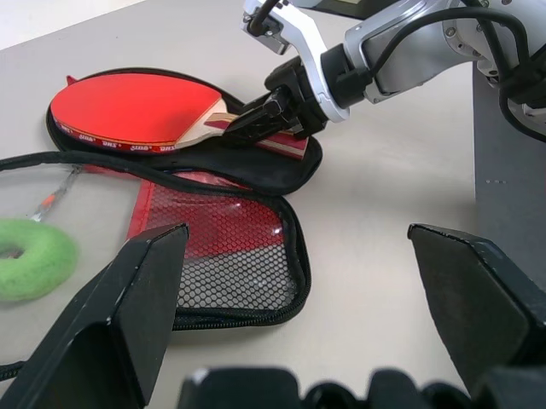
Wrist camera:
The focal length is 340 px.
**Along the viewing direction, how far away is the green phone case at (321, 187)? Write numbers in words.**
Green phone case not visible

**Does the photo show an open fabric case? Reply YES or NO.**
YES

